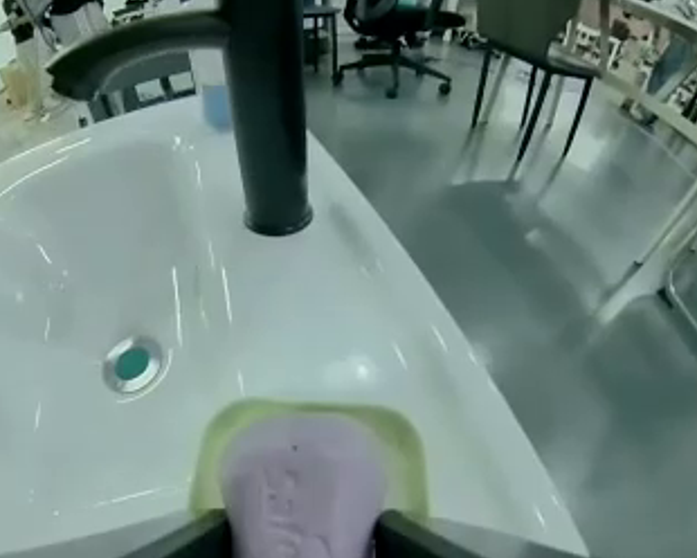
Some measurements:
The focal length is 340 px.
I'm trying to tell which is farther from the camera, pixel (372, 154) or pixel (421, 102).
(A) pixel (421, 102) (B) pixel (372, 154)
A
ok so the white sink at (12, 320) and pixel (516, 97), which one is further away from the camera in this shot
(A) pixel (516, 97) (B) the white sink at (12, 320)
A
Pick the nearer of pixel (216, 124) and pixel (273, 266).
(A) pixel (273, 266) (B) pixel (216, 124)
A
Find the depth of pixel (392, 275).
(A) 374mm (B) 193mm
B
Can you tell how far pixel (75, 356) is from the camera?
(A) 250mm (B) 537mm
A
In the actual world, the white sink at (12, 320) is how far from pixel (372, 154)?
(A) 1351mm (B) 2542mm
A
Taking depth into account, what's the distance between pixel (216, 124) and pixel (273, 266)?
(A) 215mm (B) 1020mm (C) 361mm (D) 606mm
A
